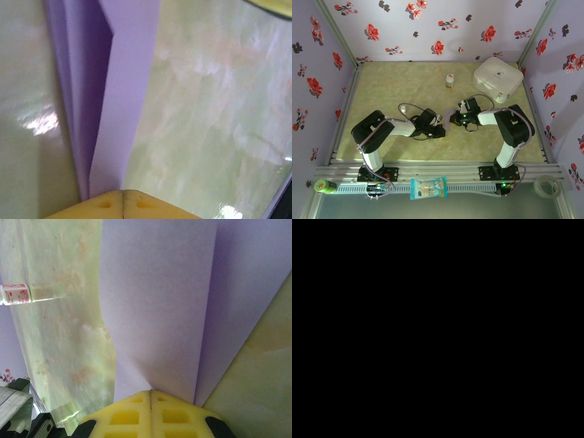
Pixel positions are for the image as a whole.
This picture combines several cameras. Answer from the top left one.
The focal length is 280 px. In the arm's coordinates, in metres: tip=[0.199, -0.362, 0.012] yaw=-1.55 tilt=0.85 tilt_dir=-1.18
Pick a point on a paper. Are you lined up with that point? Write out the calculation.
Paper: pixel (120, 37)
Spot straight below the gripper: (123, 187)
Error right in the image ≈ -0.002 m
Error up in the image ≈ 0.050 m
Image right, in the arm's axes = (cos(yaw), sin(yaw)) = (cos(-1.55), sin(-1.55)) = (0.021, -1.000)
Image up, in the arm's axes = (-sin(yaw), cos(yaw)) = (1.000, 0.021)
Move = error right * image right + error up * image up = -0.002 * (0.021, -1.000) + 0.050 * (1.000, 0.021) = (0.050, 0.003) m
New position = tip + move = (0.199, -0.362) + (0.050, 0.003) = (0.249, -0.359) m
Length of the move = sqrt(0.050^2 + 0.003^2) = 0.050 m
Lined up (within 0.02 m)? 0.050 >= 0.02, so no
